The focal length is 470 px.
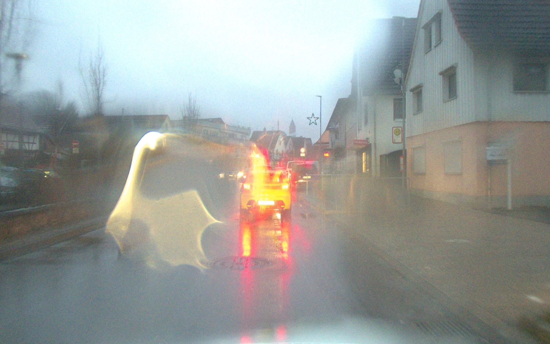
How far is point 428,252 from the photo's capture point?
8378 millimetres

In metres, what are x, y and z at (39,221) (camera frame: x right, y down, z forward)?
(-5.29, 1.06, 10.59)

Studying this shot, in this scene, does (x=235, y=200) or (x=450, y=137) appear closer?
(x=235, y=200)

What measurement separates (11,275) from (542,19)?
23.9 ft

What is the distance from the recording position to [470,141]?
16532 mm

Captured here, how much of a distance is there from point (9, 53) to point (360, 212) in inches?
429

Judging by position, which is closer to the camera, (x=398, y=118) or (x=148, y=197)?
(x=148, y=197)

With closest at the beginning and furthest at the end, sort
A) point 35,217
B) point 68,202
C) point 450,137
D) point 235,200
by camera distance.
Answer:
point 35,217 < point 68,202 < point 235,200 < point 450,137

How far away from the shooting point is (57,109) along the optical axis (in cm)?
2443

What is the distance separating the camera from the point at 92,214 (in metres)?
14.0

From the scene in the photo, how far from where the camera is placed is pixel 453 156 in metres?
18.0

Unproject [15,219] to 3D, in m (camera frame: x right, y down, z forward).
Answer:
(-5.25, 0.92, 9.56)

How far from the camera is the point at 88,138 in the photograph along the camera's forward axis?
37601mm

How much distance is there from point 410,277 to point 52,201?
9431 mm

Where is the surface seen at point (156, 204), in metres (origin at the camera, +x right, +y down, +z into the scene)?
(-5.01, 1.32, 19.82)

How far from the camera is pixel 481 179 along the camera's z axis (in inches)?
626

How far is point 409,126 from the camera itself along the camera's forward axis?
23264 mm

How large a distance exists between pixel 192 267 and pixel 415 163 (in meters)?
17.3

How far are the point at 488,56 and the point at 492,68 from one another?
0.44 m

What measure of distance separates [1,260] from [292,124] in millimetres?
51461

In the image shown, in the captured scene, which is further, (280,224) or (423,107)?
(423,107)

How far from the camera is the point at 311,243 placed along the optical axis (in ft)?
32.2

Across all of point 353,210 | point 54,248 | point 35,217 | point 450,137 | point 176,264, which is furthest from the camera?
point 450,137
